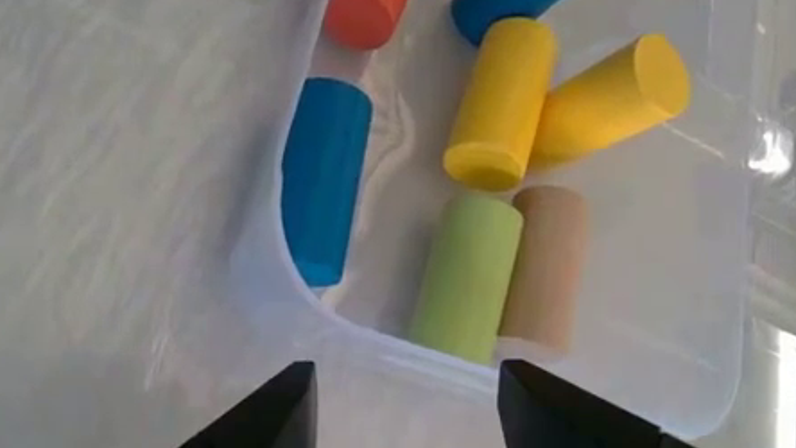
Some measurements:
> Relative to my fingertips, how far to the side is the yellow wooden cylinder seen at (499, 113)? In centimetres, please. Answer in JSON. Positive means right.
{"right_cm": 4.4}
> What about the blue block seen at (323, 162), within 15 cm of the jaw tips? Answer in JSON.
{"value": true}
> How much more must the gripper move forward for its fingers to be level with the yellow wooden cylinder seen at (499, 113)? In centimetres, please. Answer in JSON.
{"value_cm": 12.2}
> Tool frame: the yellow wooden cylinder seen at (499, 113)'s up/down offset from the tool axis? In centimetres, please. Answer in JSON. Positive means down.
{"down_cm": -4.5}
